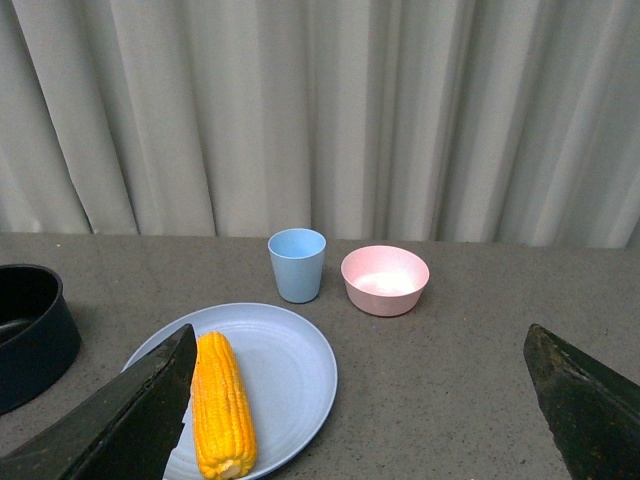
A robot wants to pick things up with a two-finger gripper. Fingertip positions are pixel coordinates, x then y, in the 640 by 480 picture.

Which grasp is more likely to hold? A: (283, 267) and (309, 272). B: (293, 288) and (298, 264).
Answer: B

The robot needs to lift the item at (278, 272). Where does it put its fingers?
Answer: [[265, 272], [327, 274]]

